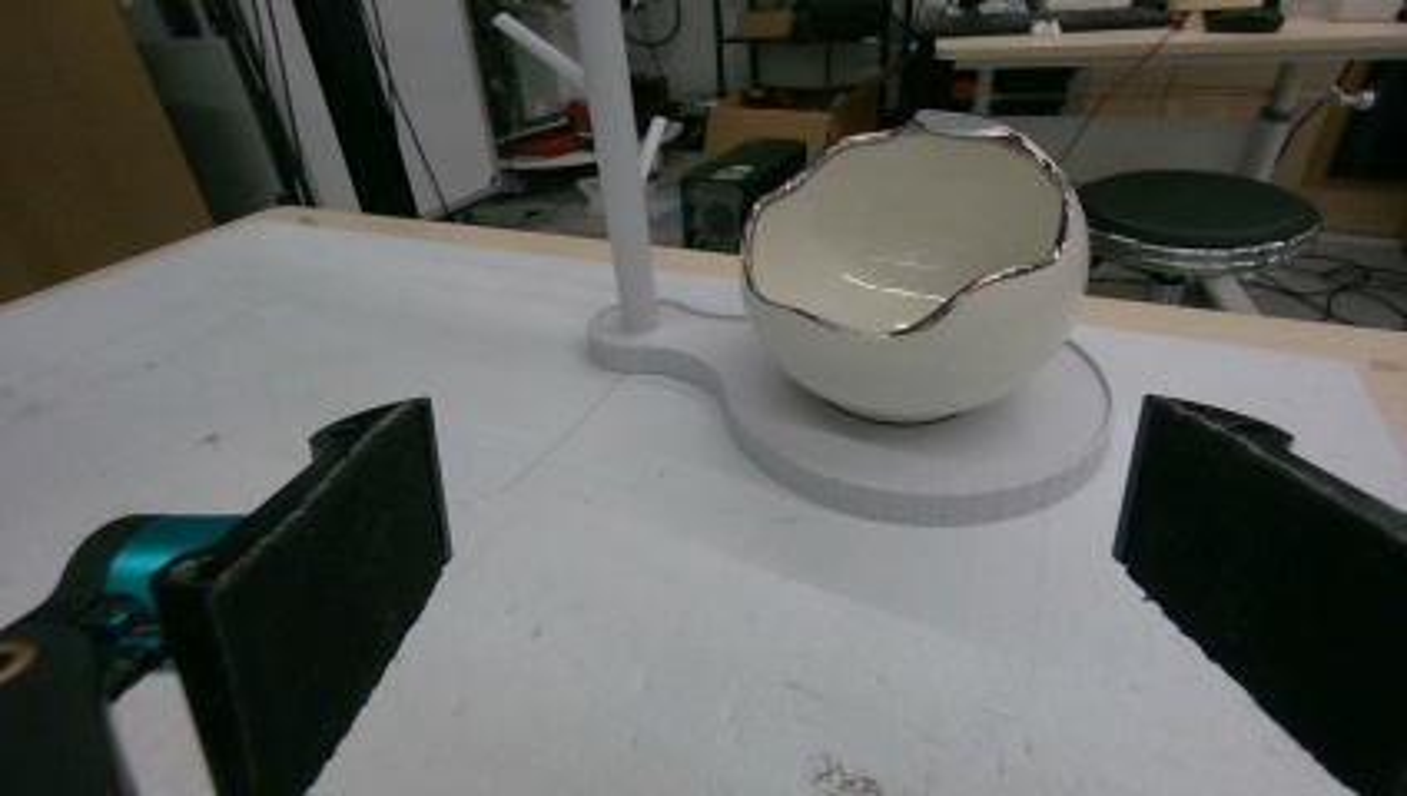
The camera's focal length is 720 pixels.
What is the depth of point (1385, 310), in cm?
164.5
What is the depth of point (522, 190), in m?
2.923
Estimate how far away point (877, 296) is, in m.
0.327
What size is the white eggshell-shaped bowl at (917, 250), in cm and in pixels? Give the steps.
Real size: about 12.1 cm
Opposite edges: (753, 328), (1079, 215)
Apparent size = sqrt((1079 - 753)^2 + (328 - 215)^2) = 345 px
